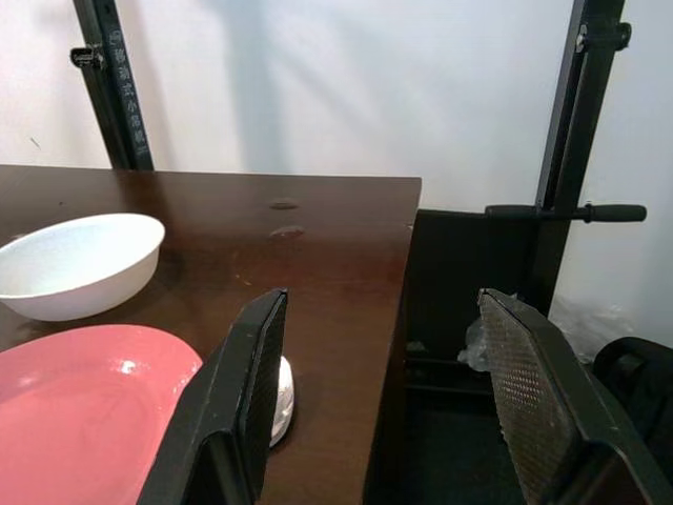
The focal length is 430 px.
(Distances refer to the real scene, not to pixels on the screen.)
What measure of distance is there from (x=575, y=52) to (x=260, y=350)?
0.719 metres

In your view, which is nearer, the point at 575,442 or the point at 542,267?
the point at 575,442

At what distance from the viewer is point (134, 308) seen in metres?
0.379

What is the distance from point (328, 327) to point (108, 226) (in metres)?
0.277

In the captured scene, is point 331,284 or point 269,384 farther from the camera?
point 331,284

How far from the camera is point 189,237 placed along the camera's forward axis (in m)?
0.503

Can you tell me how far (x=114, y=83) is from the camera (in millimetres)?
828

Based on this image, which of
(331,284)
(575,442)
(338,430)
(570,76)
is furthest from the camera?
(570,76)

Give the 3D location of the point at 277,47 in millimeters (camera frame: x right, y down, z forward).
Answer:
(-125, -411, 888)

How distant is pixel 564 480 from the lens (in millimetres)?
69

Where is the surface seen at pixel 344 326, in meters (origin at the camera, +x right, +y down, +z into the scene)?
(0.006, 0.066, 0.344)

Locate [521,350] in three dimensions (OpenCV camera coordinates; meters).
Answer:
(0.037, 0.021, 0.085)

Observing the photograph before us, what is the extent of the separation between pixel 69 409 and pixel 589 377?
30.5 cm

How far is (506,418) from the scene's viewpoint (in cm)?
9.0

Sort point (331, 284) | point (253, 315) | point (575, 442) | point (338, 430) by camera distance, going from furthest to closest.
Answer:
point (331, 284), point (338, 430), point (253, 315), point (575, 442)

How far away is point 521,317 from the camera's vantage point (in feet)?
0.292

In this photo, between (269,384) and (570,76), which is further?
(570,76)

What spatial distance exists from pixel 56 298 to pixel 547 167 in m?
0.728

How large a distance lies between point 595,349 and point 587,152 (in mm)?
535

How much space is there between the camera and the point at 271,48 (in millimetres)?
892

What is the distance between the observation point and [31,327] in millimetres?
359

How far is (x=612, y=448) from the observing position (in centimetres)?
6.4

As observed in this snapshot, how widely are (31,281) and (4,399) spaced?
0.146m
